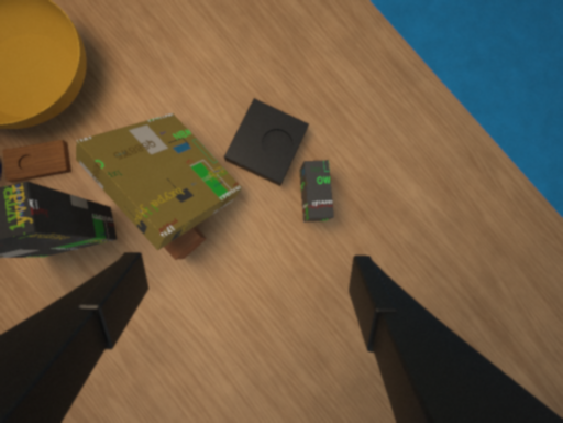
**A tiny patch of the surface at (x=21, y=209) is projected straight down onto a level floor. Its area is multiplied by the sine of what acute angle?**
approx. 90 deg

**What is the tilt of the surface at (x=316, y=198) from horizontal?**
approx. 0 deg

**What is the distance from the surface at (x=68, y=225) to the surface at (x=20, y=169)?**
approx. 14 cm

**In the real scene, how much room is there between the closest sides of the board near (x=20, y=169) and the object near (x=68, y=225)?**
approx. 5 cm

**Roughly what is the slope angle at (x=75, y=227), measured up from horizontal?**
approx. 90 deg

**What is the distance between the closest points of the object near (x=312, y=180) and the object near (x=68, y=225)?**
approx. 20 cm

